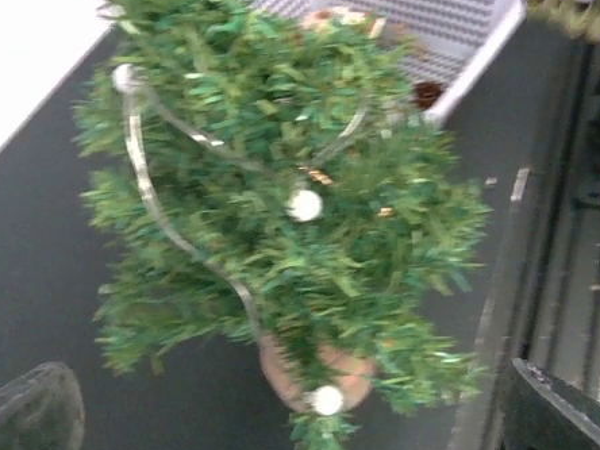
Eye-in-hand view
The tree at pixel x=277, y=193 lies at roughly 0.23 m from the camera.
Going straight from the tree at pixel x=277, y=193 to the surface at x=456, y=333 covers 0.33 m.
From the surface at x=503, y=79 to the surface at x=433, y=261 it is 0.46 m.
